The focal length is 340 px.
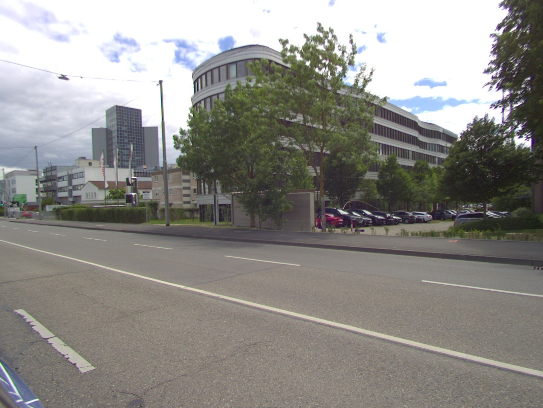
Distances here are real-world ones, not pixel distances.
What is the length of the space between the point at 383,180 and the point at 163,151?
36.0 m

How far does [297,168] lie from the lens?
18.5 meters

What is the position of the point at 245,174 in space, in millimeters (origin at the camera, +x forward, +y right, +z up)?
(21105, -1644, 1774)

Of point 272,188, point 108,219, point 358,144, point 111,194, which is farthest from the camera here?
point 111,194

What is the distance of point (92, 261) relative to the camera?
33.0 ft

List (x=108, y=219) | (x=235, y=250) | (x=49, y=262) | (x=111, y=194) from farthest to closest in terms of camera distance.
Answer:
(x=111, y=194) → (x=108, y=219) → (x=235, y=250) → (x=49, y=262)

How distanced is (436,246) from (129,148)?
29976mm

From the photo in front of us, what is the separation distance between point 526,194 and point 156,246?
132ft

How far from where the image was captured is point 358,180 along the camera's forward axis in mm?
39805

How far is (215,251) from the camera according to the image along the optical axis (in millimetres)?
12031

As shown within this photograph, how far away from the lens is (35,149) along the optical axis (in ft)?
156

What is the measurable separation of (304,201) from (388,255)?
1053 centimetres

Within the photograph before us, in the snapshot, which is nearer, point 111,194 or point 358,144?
point 358,144

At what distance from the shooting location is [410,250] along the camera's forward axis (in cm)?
1027

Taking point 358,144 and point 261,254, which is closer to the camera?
point 261,254

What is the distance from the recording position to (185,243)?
1548 centimetres

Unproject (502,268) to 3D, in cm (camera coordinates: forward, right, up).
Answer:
(783, 534, -145)

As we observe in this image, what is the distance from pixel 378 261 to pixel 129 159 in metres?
30.9

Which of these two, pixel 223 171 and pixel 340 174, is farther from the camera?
pixel 340 174

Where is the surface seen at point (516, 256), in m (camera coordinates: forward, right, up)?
(8.46, 6.13, -1.28)

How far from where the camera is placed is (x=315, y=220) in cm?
2070

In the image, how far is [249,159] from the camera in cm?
2194

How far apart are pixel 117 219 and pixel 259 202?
734 inches
